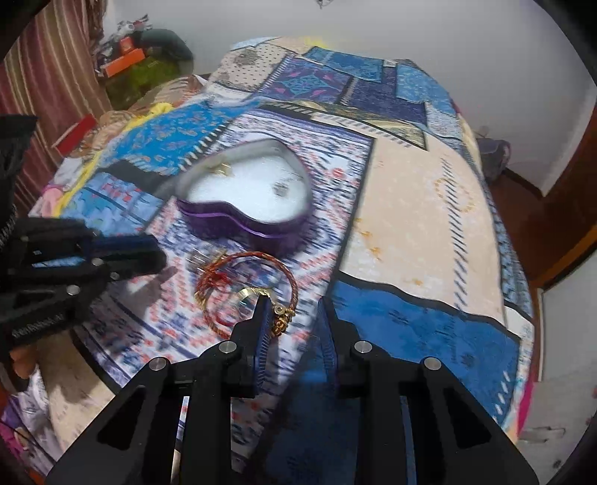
> Pixel (x=370, y=351): less than 4 cm from camera? (yes/no)
No
> From the camera, how far is pixel (x=434, y=131)? [centimetres] Number only.
39.7
> Range to pixel (x=230, y=261)? [centimetres] Number only.
14.9
> Depth ordering question: pixel (x=273, y=418) in front of pixel (x=346, y=140) relative to the camera? (yes/no)
Yes
> Checking: how far is pixel (x=130, y=198) from my camera right now? [centimetres] Number only.
18.8
> Compute the depth of pixel (x=169, y=223) in camera coordinates. [centimetres] Number only.
17.1
